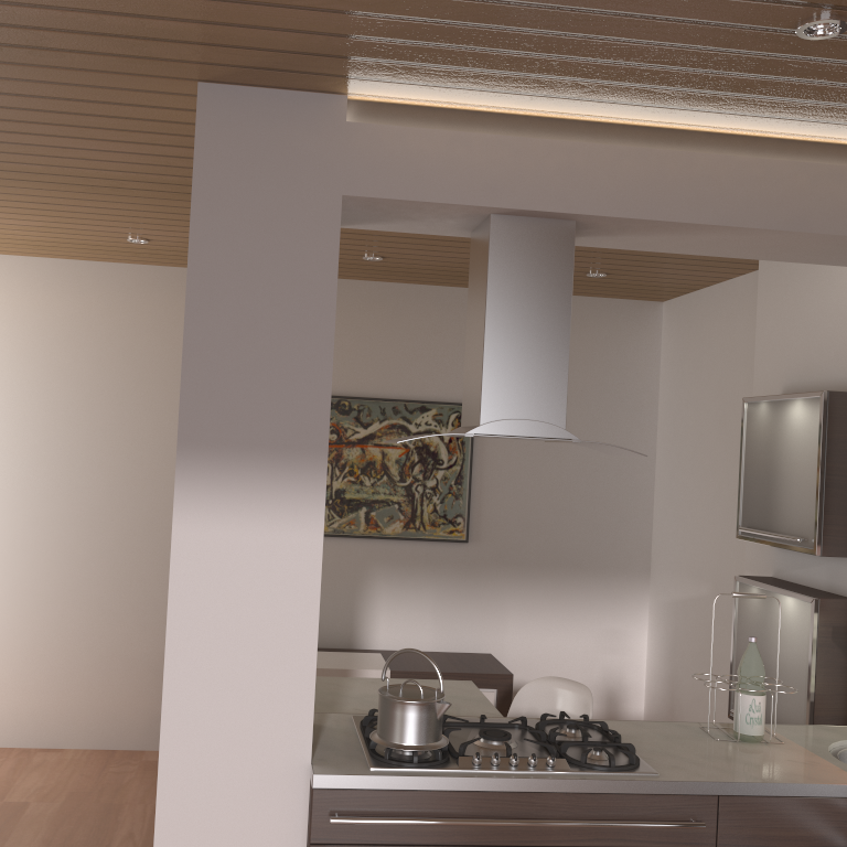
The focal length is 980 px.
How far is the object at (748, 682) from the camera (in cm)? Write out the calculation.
Opposite edges: (753, 636), (747, 741)
Real size ≈ 32.7 cm
Apparent size = √((753 - 747)² + (741 - 636)²) = 105 px
Distance = focal length · real size / apparent size = 980 · 32.7 / 105 = 305.2 cm
